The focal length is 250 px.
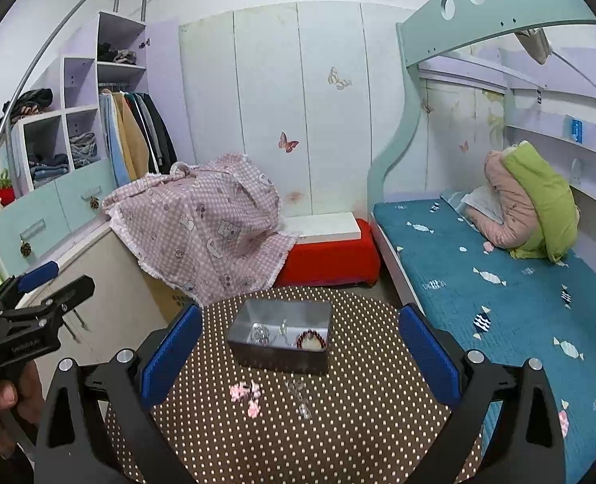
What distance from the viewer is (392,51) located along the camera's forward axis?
1.089 m

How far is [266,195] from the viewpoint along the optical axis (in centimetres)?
127.9

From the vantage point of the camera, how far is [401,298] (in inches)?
39.68

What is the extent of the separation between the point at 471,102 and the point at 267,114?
55.28 inches

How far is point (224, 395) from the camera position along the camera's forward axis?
0.979 feet

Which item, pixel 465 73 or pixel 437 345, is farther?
pixel 465 73

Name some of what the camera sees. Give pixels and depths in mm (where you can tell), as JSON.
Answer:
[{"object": "rectangular metal tin", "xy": [280, 359], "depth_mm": 313}, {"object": "dark red bead bracelet", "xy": [310, 338]}]

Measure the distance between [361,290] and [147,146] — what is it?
1.529 meters

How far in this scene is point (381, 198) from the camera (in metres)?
1.542

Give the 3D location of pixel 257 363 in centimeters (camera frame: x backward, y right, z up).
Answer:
(-33.1, -6.1, -18.0)

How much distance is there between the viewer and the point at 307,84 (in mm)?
1242

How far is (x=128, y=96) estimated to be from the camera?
36.70 inches

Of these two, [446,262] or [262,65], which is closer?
[446,262]

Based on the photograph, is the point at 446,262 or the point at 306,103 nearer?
the point at 446,262

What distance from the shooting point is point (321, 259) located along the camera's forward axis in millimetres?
1389

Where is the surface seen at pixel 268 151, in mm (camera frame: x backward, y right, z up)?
(-1454, -185, 559)

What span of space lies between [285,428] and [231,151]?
1.508 m

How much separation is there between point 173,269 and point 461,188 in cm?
187.3
